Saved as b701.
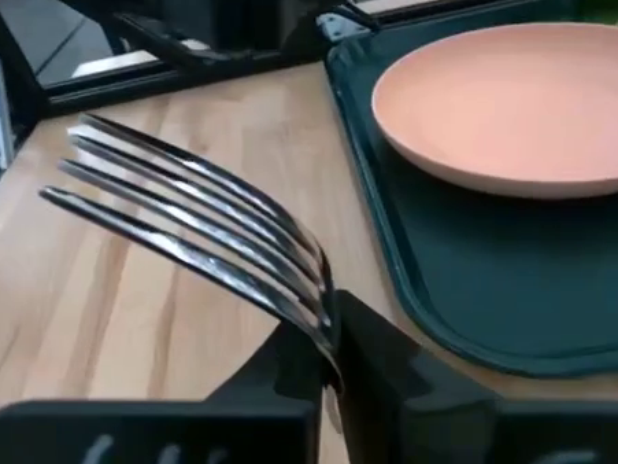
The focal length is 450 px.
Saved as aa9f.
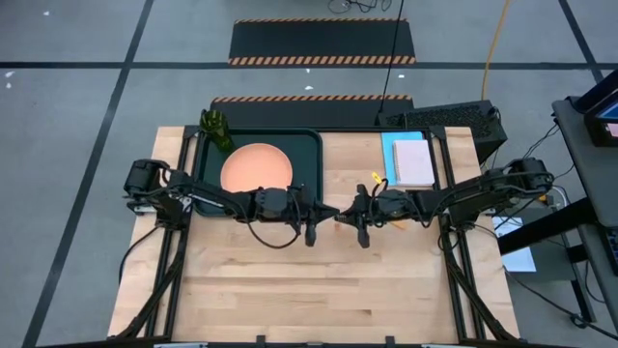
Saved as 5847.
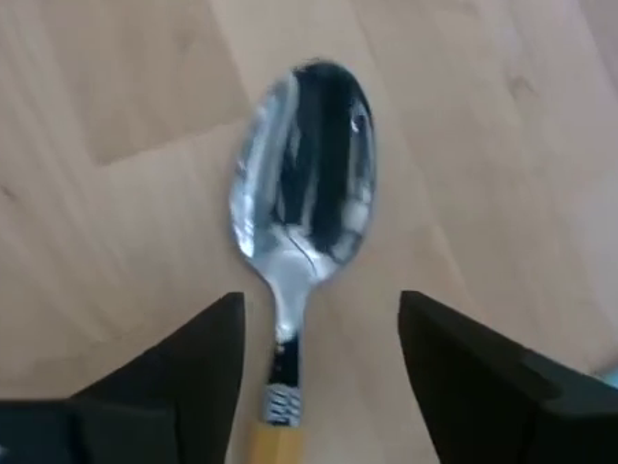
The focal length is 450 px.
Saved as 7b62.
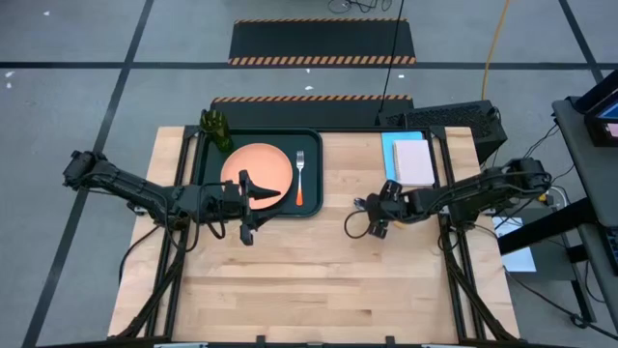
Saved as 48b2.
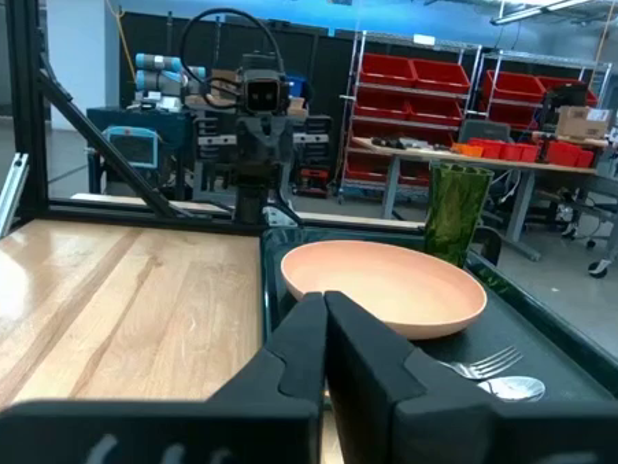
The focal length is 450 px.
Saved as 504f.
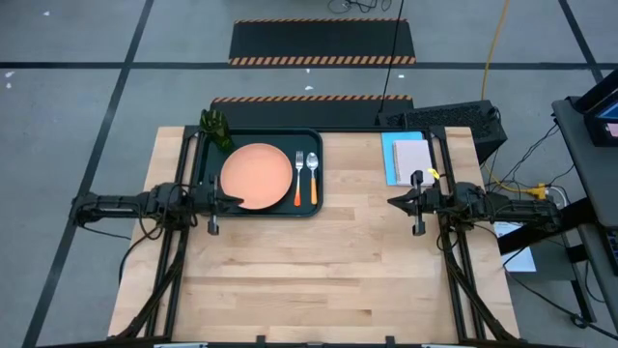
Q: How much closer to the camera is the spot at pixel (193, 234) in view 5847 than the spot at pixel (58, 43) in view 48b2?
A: 438.5 cm
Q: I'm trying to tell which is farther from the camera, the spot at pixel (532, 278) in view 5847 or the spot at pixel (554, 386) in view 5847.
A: The spot at pixel (532, 278) in view 5847
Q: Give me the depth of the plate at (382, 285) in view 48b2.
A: 57.7 cm
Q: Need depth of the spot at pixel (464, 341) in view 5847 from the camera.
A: 7.8 cm
